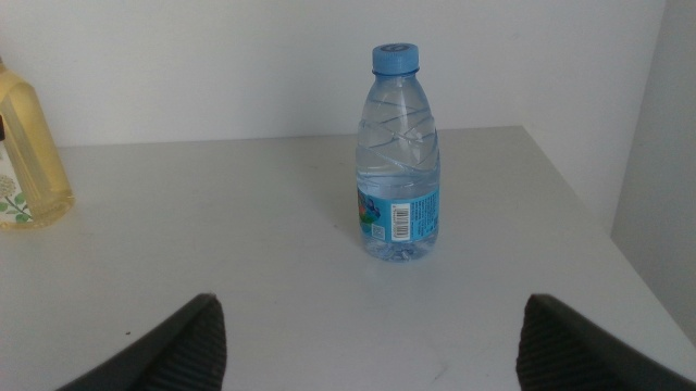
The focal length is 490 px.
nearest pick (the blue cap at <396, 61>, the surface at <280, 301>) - the blue cap at <396, 61>
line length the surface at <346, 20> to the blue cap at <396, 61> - 27.4 cm
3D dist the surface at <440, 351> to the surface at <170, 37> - 47.5 cm
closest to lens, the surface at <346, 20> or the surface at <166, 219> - the surface at <166, 219>
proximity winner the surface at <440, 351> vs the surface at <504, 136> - the surface at <440, 351>
